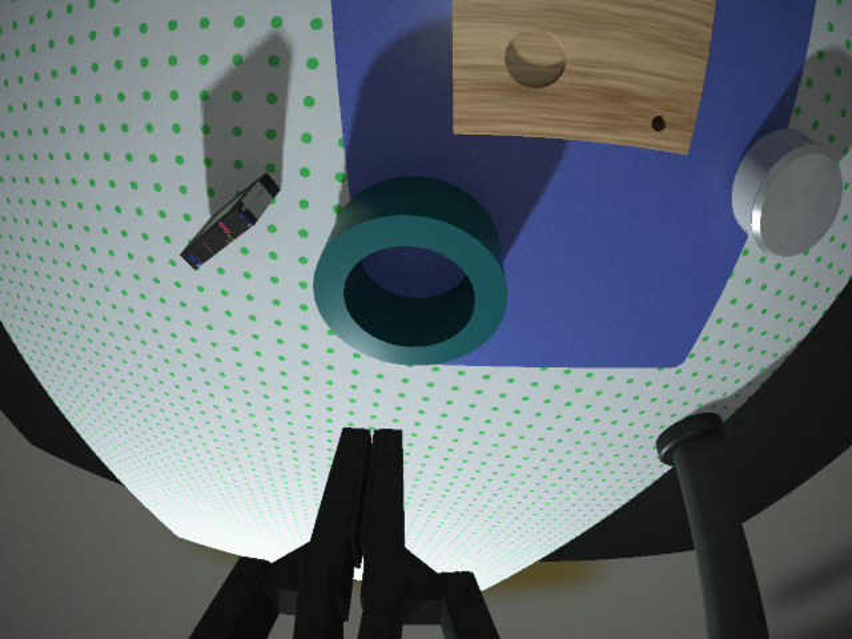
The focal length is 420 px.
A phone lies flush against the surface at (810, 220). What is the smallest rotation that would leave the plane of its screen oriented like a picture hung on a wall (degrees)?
~90 degrees
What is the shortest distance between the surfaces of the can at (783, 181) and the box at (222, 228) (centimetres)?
~29.2cm
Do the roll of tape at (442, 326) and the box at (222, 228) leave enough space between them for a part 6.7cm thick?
nope
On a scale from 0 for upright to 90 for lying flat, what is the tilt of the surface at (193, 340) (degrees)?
~90 degrees
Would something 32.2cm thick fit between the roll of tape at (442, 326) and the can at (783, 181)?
nope
